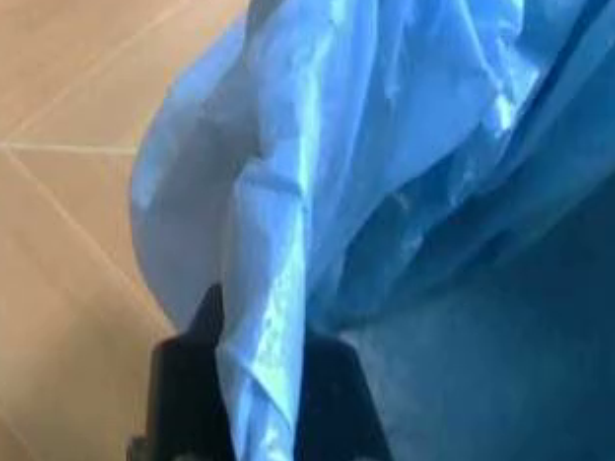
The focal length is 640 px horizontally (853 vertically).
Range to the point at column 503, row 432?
24.5 cm
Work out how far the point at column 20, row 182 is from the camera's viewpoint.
57.1 cm
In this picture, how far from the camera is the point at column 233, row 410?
9.7 cm
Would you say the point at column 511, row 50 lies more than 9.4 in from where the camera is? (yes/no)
no
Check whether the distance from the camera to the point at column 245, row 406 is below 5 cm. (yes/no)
no
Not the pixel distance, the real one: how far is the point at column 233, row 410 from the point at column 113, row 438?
41.4 cm
